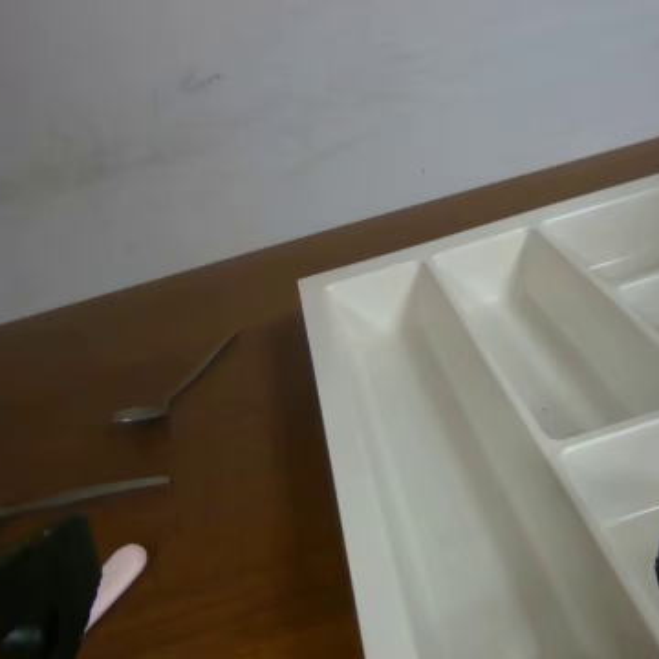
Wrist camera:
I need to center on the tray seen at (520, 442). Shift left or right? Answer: right
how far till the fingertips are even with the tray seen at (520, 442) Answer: 6.0in
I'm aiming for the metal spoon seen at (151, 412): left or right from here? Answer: left
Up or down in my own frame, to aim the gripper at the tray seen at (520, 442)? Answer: down
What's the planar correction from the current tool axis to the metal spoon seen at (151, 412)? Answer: left by 6.5in, then down by 6.5in
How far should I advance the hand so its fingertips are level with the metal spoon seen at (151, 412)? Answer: 11.1in
